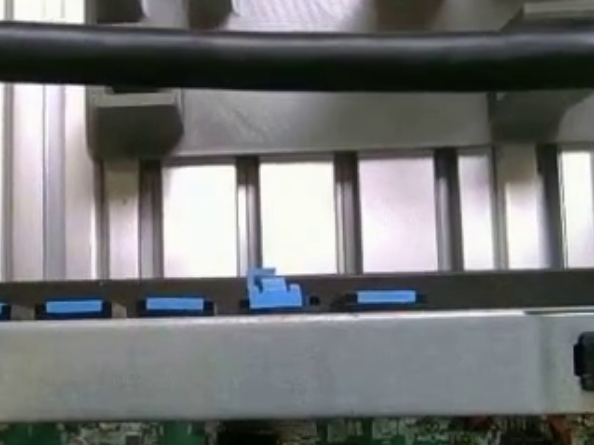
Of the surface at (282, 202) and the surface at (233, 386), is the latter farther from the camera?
nope
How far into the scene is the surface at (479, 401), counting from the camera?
around 12.2 cm
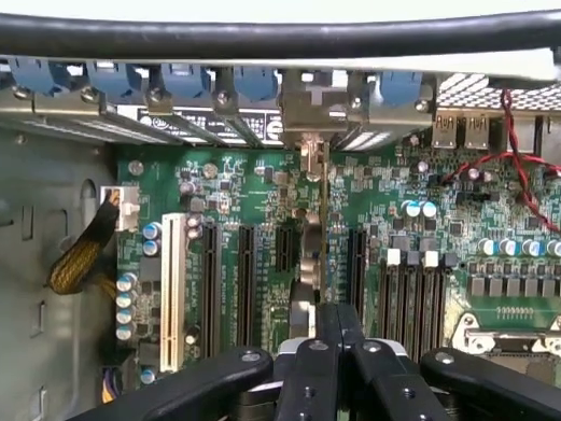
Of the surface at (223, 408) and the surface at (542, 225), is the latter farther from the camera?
yep
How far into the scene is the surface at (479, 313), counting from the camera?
around 24.1 cm
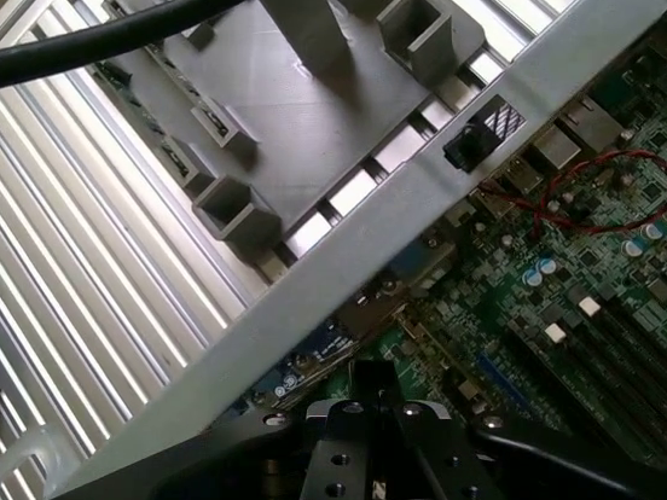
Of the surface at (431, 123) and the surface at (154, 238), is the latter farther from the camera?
yep
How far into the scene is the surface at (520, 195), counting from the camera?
around 24.6 cm
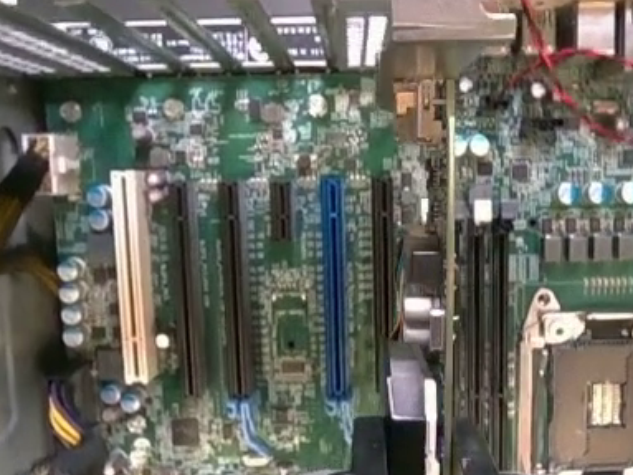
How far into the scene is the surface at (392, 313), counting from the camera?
around 26.6 cm
